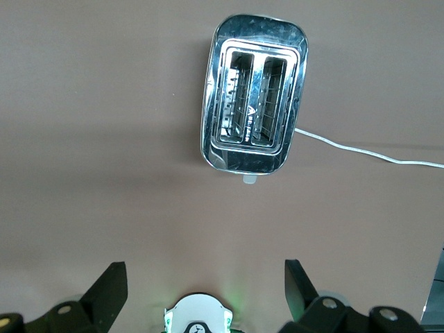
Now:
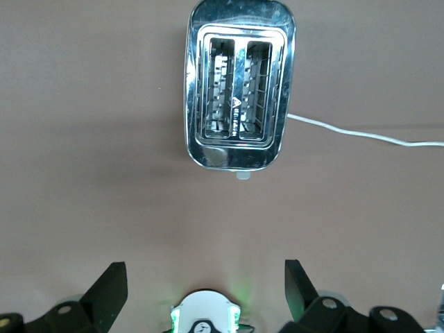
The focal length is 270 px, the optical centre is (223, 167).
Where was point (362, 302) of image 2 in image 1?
hidden
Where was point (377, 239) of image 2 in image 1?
[366, 251]
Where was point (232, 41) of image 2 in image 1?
[251, 55]
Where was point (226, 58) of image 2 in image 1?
[238, 71]
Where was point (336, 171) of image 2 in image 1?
[332, 183]
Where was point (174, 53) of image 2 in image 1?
[190, 62]
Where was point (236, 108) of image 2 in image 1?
[251, 116]
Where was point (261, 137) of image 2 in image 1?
[271, 144]
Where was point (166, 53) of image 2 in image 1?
[183, 62]
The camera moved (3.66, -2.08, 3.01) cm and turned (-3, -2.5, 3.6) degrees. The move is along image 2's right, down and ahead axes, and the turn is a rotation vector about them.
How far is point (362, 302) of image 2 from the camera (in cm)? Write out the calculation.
In image 1: hidden, so can't triangulate
Depth ≈ 75.2 cm
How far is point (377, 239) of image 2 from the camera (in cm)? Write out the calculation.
In image 1: (366, 251)
Lens distortion: small
Corrected for the turn = (366, 251) rotated by (3, 2.5, -3.6) degrees = (384, 228)
Disparity in y = 228 - 239 = -11 px
Pixels from centre = 228 - 167 = 61 px
Depth = (focal length · move down - pixels from centre · move ahead) / disparity = (270 · (-2.08) - 61 · 3.01) / (-11) = (-561.6 - 183.61) / (-11) = -745.21 / (-11) = 67.7 cm
